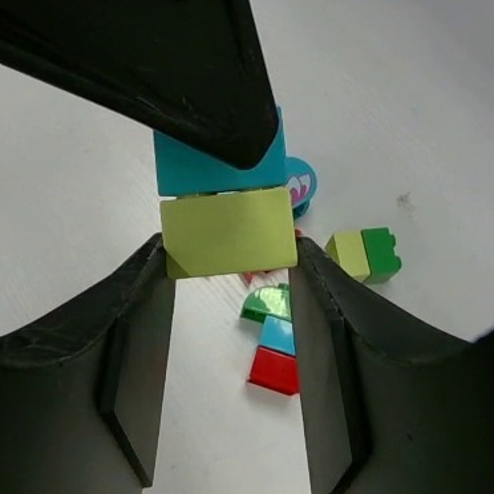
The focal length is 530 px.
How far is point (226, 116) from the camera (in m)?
0.101
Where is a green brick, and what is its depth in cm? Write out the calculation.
Position in the image: (384, 262)
Endpoints: (379, 229), (384, 282)
Span in pixels = √((384 − 379)² + (282 − 229)²) = 53 px
Physical span ≈ 3.6 cm
Depth = focal length × physical span ÷ span in pixels = 530 × 3.6 ÷ 53 = 36.0 cm
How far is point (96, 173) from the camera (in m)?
0.400
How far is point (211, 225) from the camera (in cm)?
12.4
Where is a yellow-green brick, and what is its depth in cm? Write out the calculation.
Position in the image: (222, 234)
Endpoints: (163, 240), (292, 226)
Span in pixels = √((292 − 163)² + (240 − 226)²) = 130 px
Physical span ≈ 3.1 cm
Depth = focal length × physical span ÷ span in pixels = 530 × 3.1 ÷ 130 = 12.6 cm
